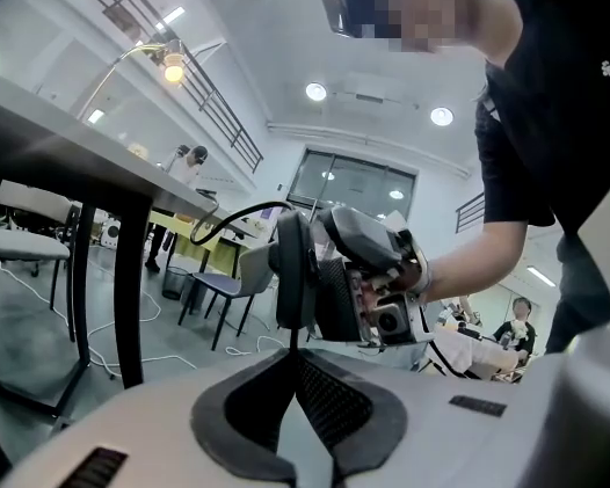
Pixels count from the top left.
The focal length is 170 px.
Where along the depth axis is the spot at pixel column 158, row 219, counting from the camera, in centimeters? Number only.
140.8
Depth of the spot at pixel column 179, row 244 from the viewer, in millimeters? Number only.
1922
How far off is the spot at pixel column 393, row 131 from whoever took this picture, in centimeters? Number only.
424.5
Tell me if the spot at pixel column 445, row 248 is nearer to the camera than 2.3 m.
no
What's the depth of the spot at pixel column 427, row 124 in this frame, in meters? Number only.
3.679
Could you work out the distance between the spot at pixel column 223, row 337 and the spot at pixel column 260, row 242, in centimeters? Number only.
372.0
